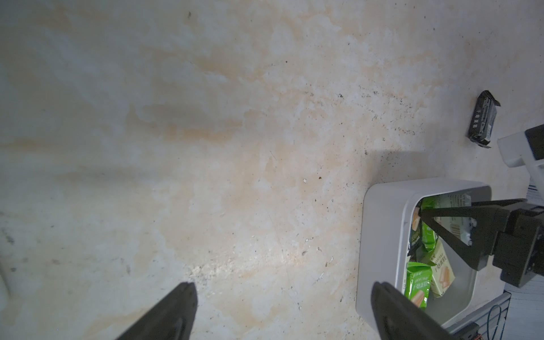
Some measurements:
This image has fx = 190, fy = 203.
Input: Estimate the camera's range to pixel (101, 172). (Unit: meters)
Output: 0.133m.
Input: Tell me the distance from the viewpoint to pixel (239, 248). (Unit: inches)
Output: 7.2in.
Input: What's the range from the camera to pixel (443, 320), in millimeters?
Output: 267mm.
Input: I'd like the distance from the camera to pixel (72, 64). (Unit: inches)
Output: 4.7in.
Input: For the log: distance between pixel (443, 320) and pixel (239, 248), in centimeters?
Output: 31.0cm.
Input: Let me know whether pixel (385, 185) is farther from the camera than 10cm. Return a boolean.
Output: True
